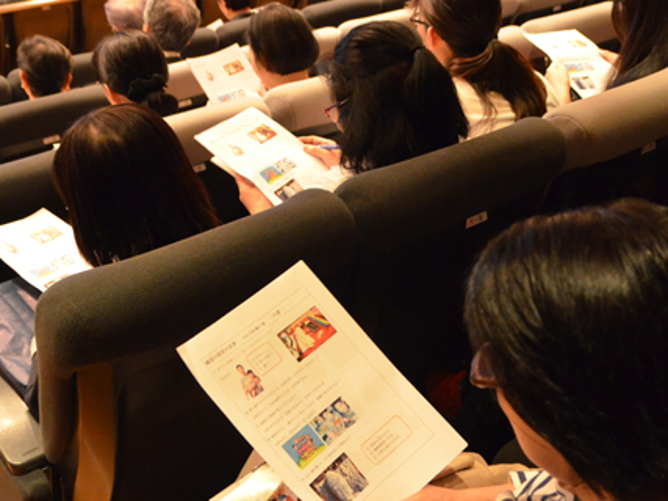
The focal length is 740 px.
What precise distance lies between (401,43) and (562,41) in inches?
41.7

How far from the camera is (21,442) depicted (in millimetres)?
1232

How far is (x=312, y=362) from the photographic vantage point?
0.99 m

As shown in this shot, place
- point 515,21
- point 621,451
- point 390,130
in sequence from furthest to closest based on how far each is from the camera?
1. point 515,21
2. point 390,130
3. point 621,451

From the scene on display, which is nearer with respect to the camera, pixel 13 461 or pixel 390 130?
pixel 13 461

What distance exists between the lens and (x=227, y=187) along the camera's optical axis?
2098mm

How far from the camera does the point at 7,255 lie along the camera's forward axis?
4.79 ft

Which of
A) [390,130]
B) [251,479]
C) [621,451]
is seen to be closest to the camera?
[621,451]

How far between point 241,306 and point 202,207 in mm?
469

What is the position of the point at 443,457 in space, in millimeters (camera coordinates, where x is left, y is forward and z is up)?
(-143, 975, -270)

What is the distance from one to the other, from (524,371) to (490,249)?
0.12 m

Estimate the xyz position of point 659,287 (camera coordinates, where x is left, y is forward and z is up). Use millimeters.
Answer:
(-278, 642, -31)

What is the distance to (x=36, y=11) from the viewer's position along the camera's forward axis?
4.62m

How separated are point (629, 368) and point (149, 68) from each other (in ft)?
6.35

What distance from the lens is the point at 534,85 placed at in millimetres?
2041

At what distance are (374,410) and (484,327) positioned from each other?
13.2 inches

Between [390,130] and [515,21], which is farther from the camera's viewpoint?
[515,21]

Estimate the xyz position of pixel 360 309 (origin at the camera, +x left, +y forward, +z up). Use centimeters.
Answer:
(-5, 136, -11)

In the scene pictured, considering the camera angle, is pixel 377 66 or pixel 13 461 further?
pixel 377 66

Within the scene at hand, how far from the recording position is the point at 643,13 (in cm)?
227

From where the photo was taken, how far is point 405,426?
99 cm

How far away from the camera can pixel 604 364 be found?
2.09 feet

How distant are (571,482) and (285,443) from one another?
14.6 inches
